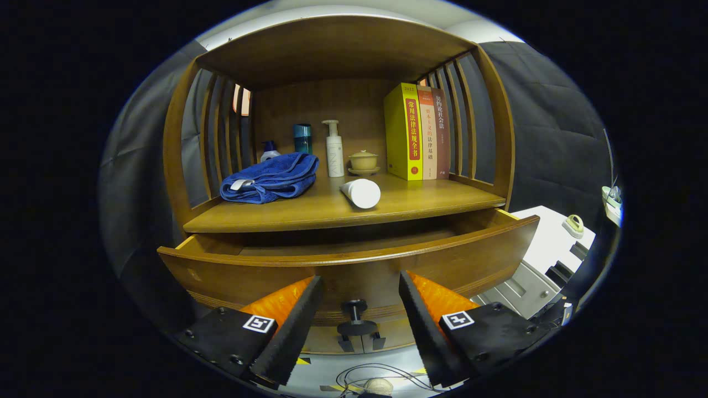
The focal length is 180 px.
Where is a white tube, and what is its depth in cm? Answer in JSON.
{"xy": [361, 193], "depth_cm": 22.8}
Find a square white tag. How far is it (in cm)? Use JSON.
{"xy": [259, 324], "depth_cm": 6.1}
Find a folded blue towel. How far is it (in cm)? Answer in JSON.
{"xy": [271, 178], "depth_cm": 29.2}
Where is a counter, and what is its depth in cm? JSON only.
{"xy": [431, 201], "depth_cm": 25.8}
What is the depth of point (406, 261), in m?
0.141
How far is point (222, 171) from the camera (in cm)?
32.3
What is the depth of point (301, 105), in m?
0.464
